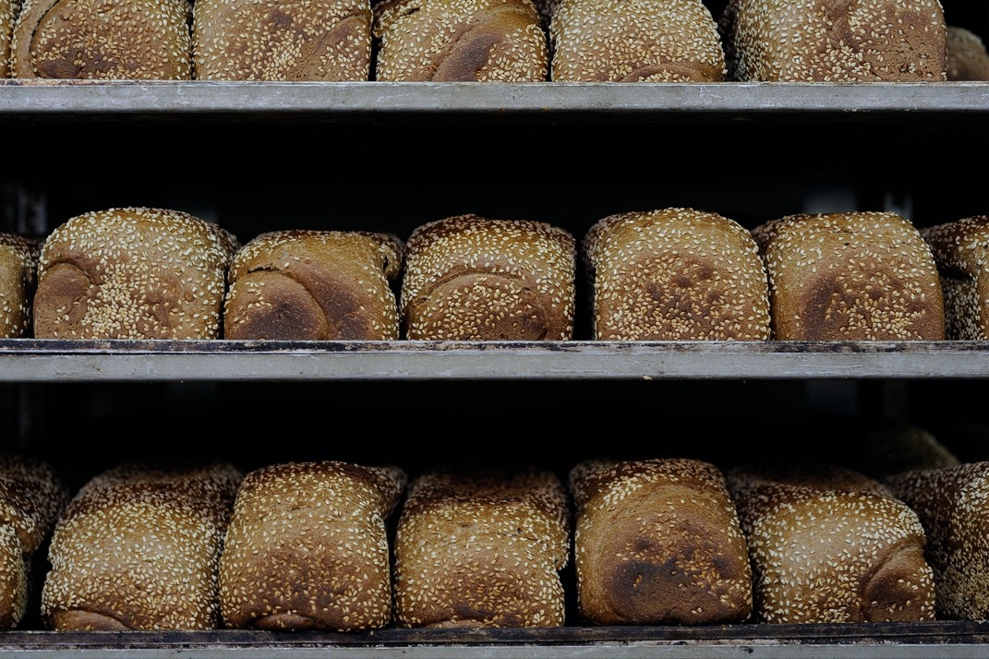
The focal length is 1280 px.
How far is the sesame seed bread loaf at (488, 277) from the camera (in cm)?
85.0
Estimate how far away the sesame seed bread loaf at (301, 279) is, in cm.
84.4
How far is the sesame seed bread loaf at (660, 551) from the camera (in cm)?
82.9
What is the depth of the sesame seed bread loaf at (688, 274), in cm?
84.6
